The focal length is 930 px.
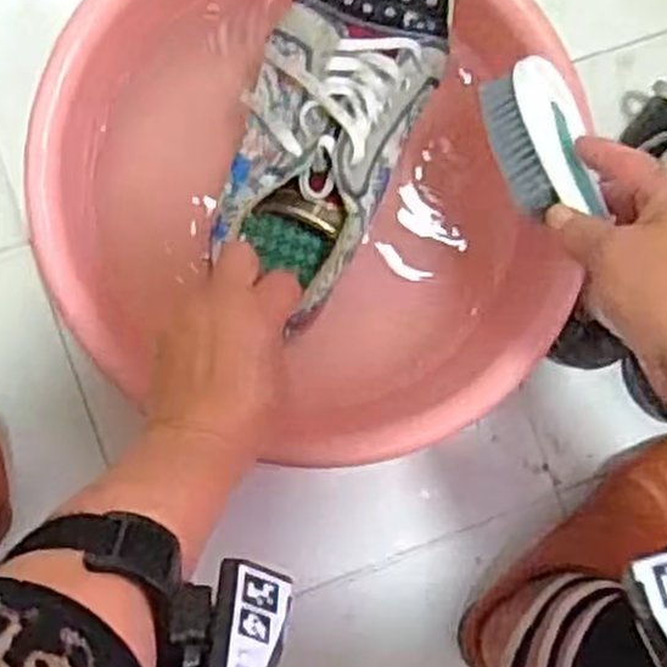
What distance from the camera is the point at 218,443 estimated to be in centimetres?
42.2

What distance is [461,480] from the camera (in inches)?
27.59

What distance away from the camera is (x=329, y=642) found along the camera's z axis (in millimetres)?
686

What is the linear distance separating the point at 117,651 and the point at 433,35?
0.384 metres

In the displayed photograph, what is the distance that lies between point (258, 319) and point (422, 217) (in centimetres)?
22.5

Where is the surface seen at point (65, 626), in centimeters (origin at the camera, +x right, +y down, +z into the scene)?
(-8.6, 9.3, 29.7)

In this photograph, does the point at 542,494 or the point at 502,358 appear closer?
the point at 502,358

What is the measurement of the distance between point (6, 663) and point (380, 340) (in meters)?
0.418

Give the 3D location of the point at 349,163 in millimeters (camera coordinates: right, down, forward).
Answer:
(9, -90, 493)

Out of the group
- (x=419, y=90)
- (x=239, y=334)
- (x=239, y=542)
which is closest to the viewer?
(x=239, y=334)

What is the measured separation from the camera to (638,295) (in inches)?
14.81

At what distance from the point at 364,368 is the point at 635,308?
30.6 cm

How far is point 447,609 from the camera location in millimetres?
693

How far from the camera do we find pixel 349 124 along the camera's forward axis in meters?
0.495

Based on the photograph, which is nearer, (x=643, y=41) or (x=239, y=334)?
(x=239, y=334)

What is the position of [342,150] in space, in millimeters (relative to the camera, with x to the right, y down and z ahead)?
(5, -97, 493)

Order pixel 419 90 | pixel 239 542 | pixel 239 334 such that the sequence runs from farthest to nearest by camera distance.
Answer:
pixel 239 542
pixel 419 90
pixel 239 334

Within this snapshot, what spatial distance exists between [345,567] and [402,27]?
382mm

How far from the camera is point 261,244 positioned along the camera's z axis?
0.570 meters

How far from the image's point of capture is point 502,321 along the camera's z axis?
602mm

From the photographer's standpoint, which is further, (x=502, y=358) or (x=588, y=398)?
(x=588, y=398)

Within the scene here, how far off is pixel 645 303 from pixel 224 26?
409 millimetres

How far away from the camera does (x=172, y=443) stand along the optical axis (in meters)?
0.401
